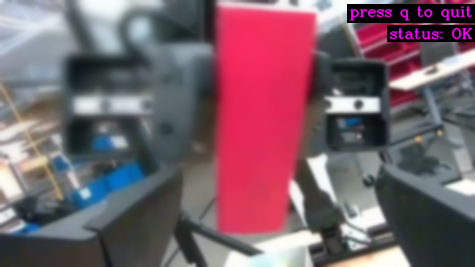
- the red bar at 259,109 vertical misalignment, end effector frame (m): 0.03 up
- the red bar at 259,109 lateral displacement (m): 0.01 to the left
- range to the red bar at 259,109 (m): 0.08
